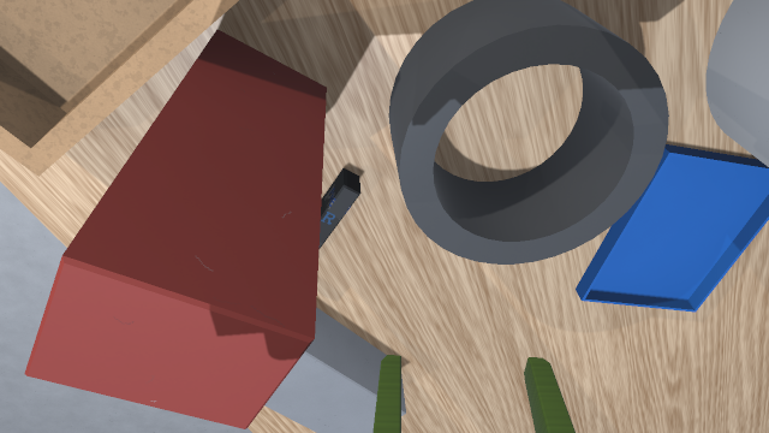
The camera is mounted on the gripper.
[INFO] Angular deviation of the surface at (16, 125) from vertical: 0°
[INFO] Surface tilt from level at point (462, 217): 90°
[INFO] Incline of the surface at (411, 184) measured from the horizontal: 0°
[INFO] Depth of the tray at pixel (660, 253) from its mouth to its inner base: 0.3 inches
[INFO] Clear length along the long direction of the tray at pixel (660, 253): 3.8 inches
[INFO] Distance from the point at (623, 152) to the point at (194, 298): 6.7 inches
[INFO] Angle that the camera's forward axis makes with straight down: 36°
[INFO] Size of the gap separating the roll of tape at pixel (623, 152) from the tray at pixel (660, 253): 1.3 inches
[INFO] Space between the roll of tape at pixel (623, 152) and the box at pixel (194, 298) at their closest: 1.1 inches
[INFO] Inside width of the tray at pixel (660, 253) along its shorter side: 2.9 inches
